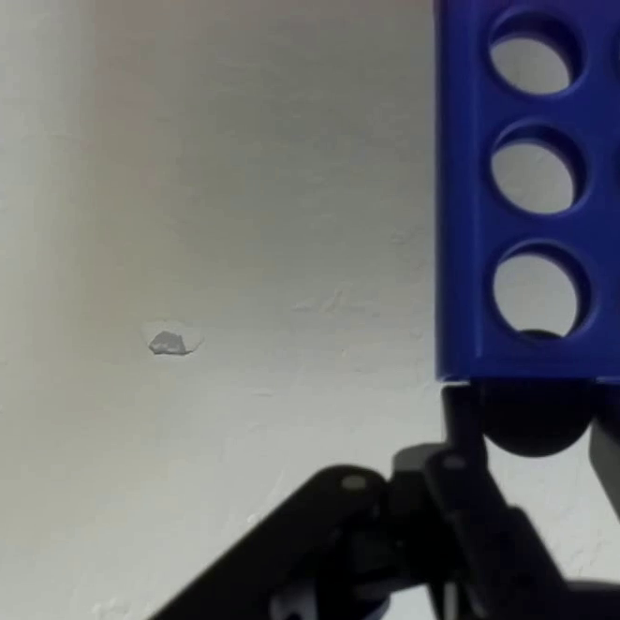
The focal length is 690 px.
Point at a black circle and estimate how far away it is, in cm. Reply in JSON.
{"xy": [537, 433], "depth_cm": 16.7}
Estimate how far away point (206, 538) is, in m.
0.237
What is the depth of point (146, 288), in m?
0.241
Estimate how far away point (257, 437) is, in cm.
24.6
